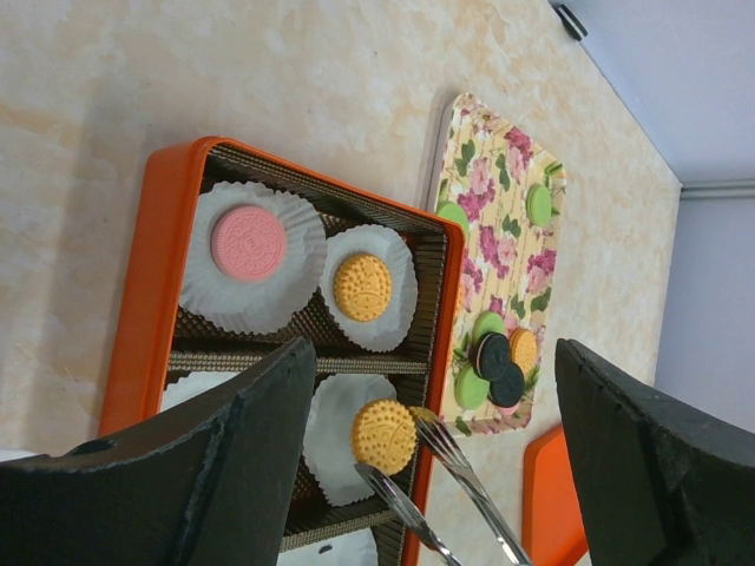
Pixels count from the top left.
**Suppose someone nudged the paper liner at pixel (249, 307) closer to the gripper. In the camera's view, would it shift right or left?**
right

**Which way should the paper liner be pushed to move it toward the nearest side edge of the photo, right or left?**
left

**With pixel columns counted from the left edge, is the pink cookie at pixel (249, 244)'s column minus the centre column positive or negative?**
negative

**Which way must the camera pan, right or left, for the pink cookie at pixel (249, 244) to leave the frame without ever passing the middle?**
right

